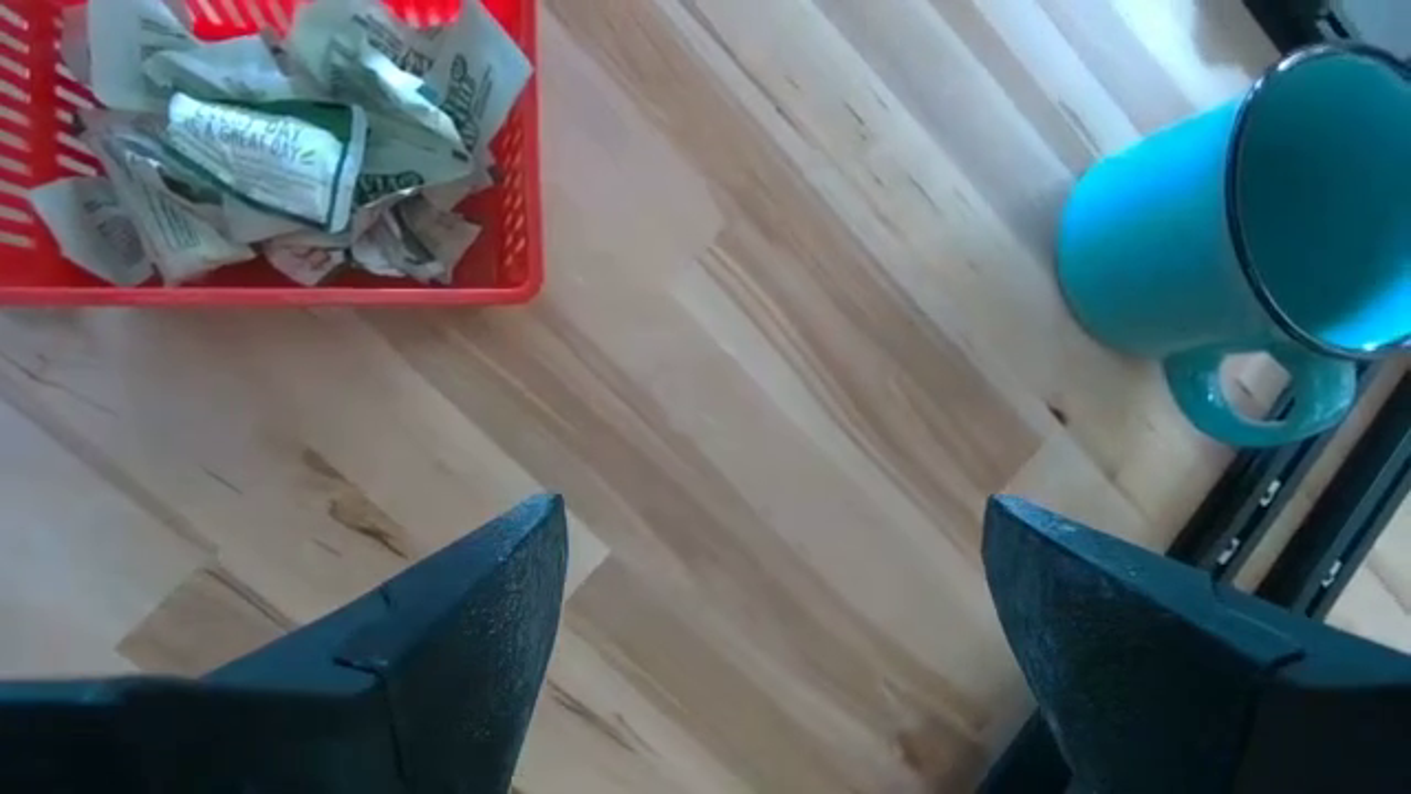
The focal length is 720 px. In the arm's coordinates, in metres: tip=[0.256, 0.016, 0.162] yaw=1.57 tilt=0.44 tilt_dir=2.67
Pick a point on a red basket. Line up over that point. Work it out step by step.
Red basket: at (40, 95)
Going straight down, the gripper lands at: (650, 457)
Gap right in the image ≈ -0.187 m
Gap up in the image ≈ 0.110 m
Image right, in the arm's axes = (cos(yaw), sin(yaw)) = (cos(1.57), sin(1.57)) = (0.001, 1.000)
Image up, in the arm's axes = (-sin(yaw), cos(yaw)) = (-1.000, 0.001)
Move = gap right * image right + gap up * image up = -0.187 * (0.001, 1.000) + 0.110 * (-1.000, 0.001) = (-0.110, -0.187) m
Target = tip + move = (0.256, 0.016) + (-0.110, -0.187) = (0.146, -0.171) m
Distance to move = sqrt((-0.110)^2 + (-0.187)^2) = 0.217 m
Lined up before moving (within 0.02 m)? 0.217 >= 0.02, so no
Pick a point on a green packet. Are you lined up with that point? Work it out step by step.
Green packet: at (276, 151)
Going straight down, the gripper lands at: (650, 457)
Gap right in the image ≈ -0.118 m
Gap up in the image ≈ 0.094 m
Image right, in the arm's axes = (cos(yaw), sin(yaw)) = (cos(1.57), sin(1.57)) = (0.001, 1.000)
Image up, in the arm's axes = (-sin(yaw), cos(yaw)) = (-1.000, 0.001)
Move = gap right * image right + gap up * image up = -0.118 * (0.001, 1.000) + 0.094 * (-1.000, 0.001) = (-0.094, -0.118) m
Target = tip + move = (0.256, 0.016) + (-0.094, -0.118) = (0.162, -0.102) m
Distance to move = sqrt((-0.094)^2 + (-0.118)^2) = 0.151 m
Lined up (within 0.02 m)? 0.151 >= 0.02, so no
